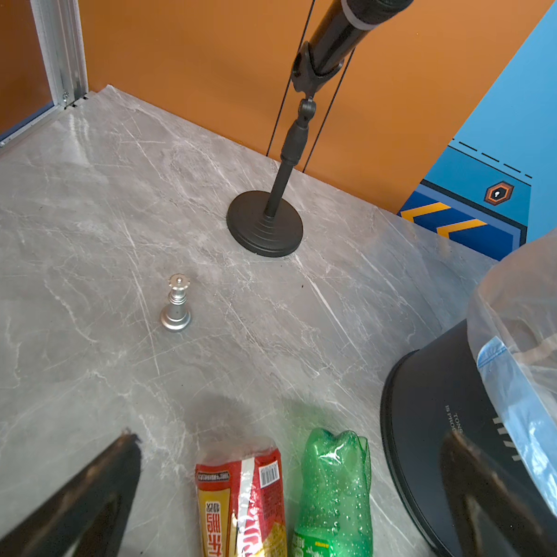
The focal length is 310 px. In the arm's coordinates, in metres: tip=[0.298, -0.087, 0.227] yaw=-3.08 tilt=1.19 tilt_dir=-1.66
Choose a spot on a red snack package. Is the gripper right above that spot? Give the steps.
Red snack package: at (240, 501)
Where the gripper would land: (199, 512)
Gap right in the picture ≈ 0.023 m
Gap up in the picture ≈ 0.005 m
Picture right, in the arm's axes = (cos(yaw), sin(yaw)) = (cos(-3.08), sin(-3.08)) = (-0.998, -0.062)
Picture up, in the arm's axes = (-sin(yaw), cos(yaw)) = (0.062, -0.998)
Move = gap right × picture right + gap up × picture up = 0.023 × (-0.998, -0.062) + 0.005 × (0.062, -0.998) = (-0.023, -0.006) m
Goal = tip + move = (0.298, -0.087) + (-0.023, -0.006) = (0.275, -0.093) m
Distance to move = √((-0.023)² + (-0.006)²) = 0.024 m
Lined up (within 0.02 m)? 0.024 ≥ 0.02, so no
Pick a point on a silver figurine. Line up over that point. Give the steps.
Silver figurine: at (176, 307)
Where the gripper would land: (199, 512)
Gap right in the picture ≈ -0.049 m
Gap up in the picture ≈ 0.154 m
Picture right, in the arm's axes = (cos(yaw), sin(yaw)) = (cos(-3.08), sin(-3.08)) = (-0.998, -0.062)
Picture up, in the arm's axes = (-sin(yaw), cos(yaw)) = (0.062, -0.998)
Move = gap right × picture right + gap up × picture up = -0.049 × (-0.998, -0.062) + 0.154 × (0.062, -0.998) = (0.058, -0.151) m
Goal = tip + move = (0.298, -0.087) + (0.058, -0.151) = (0.356, -0.238) m
Distance to move = √(0.058² + (-0.151)²) = 0.162 m
Lined up before moving (within 0.02 m)? 0.162 ≥ 0.02, so no
